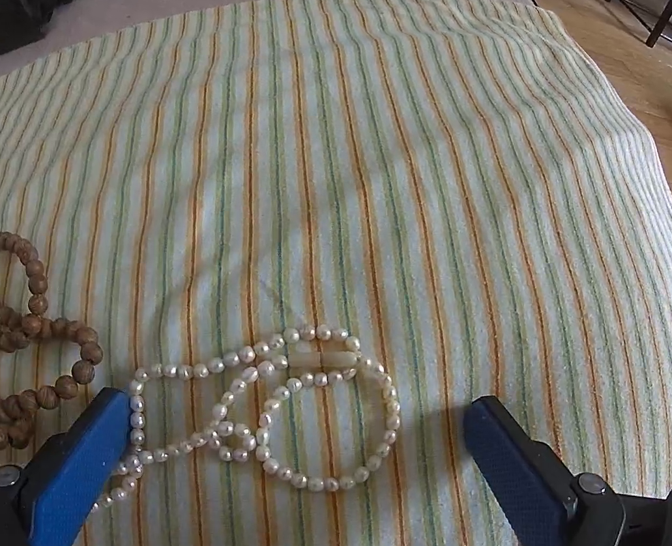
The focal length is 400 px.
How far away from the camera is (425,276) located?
4.75 inches

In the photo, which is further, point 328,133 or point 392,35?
point 392,35

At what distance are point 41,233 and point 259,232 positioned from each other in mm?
82

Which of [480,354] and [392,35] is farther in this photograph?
[392,35]

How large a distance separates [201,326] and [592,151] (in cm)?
17.5

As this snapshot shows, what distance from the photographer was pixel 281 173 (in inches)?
5.16

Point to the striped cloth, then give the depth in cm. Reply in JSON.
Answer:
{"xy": [357, 165], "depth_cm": 13.4}

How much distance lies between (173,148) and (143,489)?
0.375 ft

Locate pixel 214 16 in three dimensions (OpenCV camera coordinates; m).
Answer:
(-0.061, -0.136, 0.173)

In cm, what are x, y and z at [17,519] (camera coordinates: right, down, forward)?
(-5.5, 4.5, 4.4)

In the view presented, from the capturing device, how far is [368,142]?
0.140 metres

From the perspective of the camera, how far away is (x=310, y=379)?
10.4cm

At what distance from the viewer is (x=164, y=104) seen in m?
0.141

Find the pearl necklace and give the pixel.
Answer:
(292, 412)

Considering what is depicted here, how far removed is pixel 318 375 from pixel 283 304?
23 mm

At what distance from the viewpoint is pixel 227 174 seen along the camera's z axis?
0.425 feet

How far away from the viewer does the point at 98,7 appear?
0.192 m

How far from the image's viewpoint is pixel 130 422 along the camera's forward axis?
0.095 metres

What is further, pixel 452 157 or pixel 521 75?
pixel 521 75
